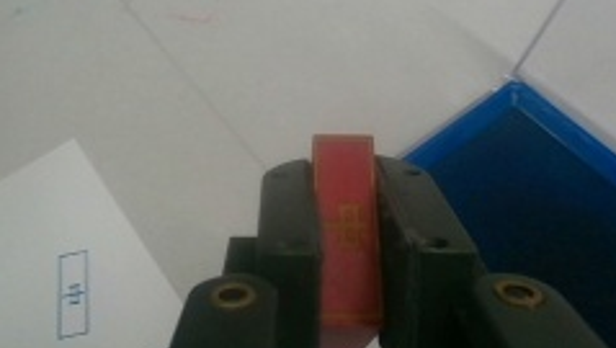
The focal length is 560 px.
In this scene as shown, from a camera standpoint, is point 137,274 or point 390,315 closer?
point 390,315

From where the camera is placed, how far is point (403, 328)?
7.8 centimetres

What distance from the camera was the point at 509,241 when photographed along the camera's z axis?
0.173m

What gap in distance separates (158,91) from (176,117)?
0.65 inches

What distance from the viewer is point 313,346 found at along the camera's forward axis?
78 millimetres

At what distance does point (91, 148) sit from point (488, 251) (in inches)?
5.92

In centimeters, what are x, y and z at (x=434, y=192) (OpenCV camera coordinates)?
(2.1, 0.3, 9.3)

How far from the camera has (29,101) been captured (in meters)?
0.230

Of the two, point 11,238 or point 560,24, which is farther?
point 560,24

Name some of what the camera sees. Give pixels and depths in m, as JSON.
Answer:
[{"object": "small flat red block", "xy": [346, 241], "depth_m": 0.093}, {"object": "small printed rectangle", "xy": [73, 295], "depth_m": 0.185}]

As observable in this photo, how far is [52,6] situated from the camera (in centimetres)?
26.0

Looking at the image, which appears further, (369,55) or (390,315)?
(369,55)

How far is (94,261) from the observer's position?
19.1 cm

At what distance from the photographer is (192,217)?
0.198 metres

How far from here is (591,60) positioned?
0.230 metres

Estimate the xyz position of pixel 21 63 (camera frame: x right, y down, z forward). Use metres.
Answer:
(-0.126, -0.049, 0.242)

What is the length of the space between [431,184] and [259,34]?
0.168m

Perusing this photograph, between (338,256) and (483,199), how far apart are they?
10.3 cm
